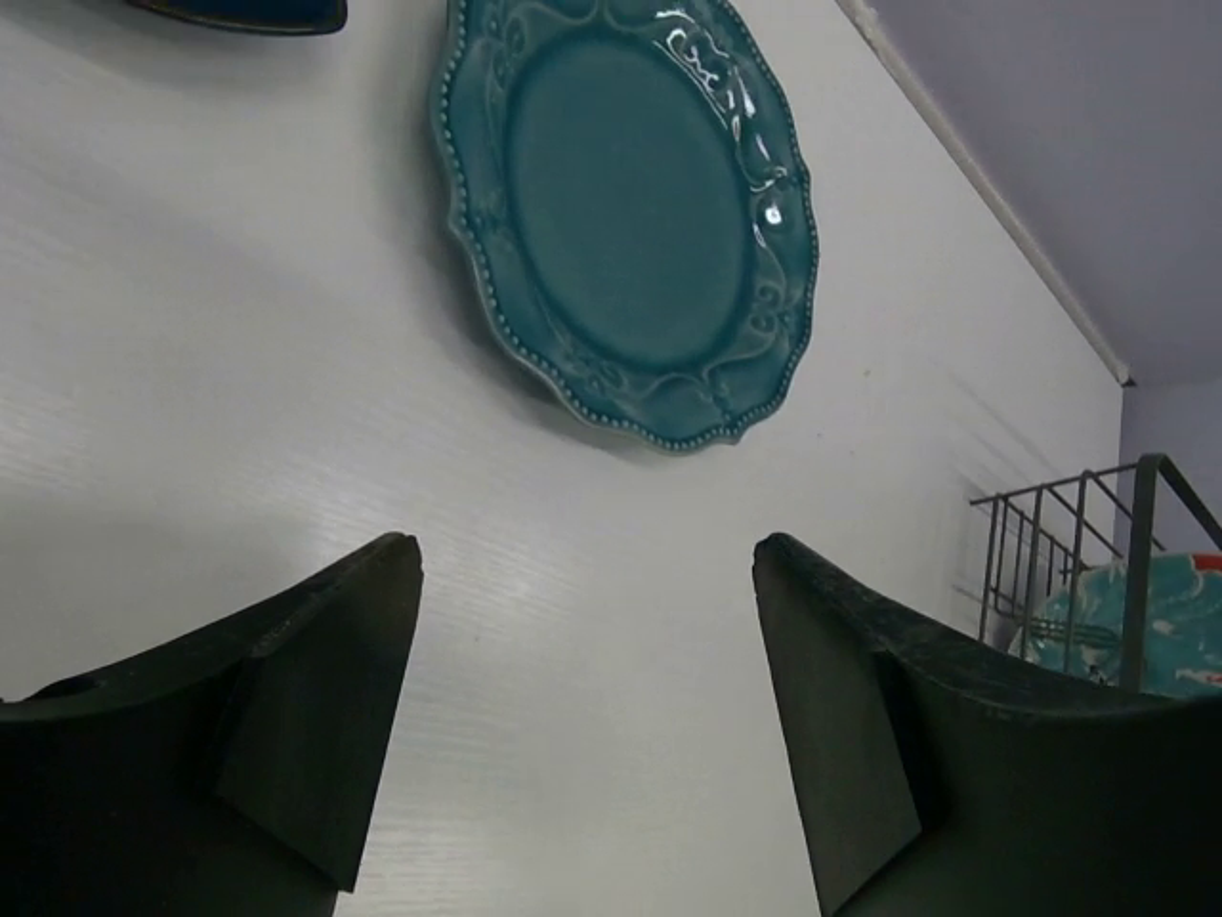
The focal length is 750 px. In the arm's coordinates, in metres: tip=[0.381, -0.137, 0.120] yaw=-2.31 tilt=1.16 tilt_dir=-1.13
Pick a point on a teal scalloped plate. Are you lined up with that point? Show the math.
Teal scalloped plate: at (632, 209)
Where the gripper would land if lowered vertically: (369, 555)
Offset right in the image ≈ 0.098 m
Offset up in the image ≈ 0.138 m
Image right, in the arm's axes = (cos(yaw), sin(yaw)) = (cos(-2.31), sin(-2.31)) = (-0.674, -0.739)
Image up, in the arm's axes = (-sin(yaw), cos(yaw)) = (0.739, -0.674)
Move = offset right × image right + offset up × image up = 0.098 × (-0.674, -0.739) + 0.138 × (0.739, -0.674) = (0.036, -0.165) m
Target = tip + move = (0.381, -0.137) + (0.036, -0.165) = (0.417, -0.302) m
Distance to move = √(0.036² + (-0.165)²) = 0.169 m
Lined up (within 0.02 m)? 0.169 ≥ 0.02, so no
